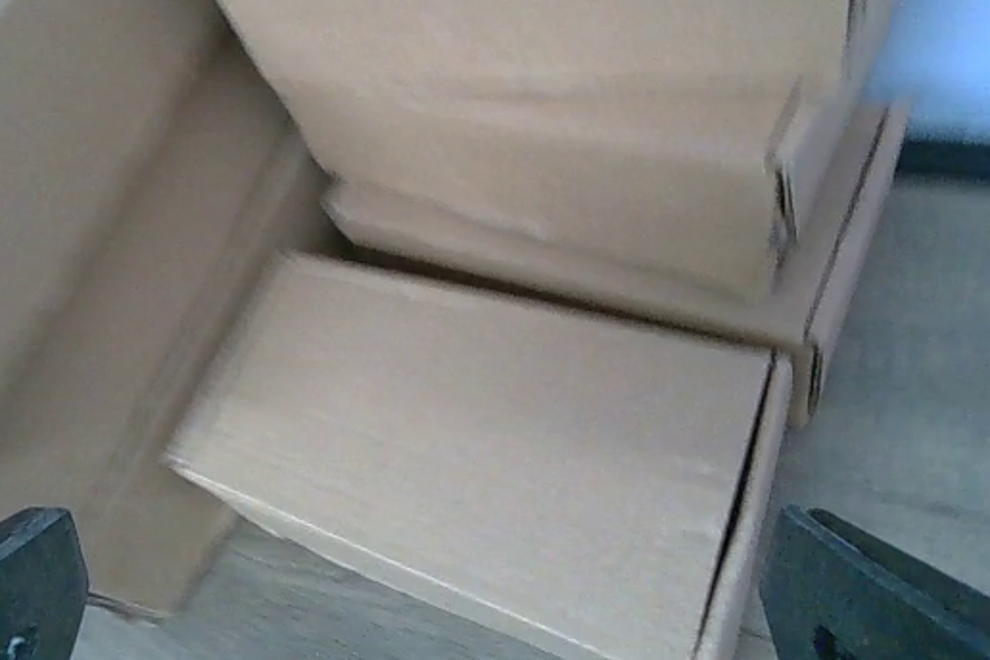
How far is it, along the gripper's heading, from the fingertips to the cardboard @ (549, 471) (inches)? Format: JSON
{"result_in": 3.9}
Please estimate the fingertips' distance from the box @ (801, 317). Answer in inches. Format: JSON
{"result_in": 6.2}
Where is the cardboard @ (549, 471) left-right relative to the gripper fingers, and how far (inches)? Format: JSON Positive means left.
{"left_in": -1.4}
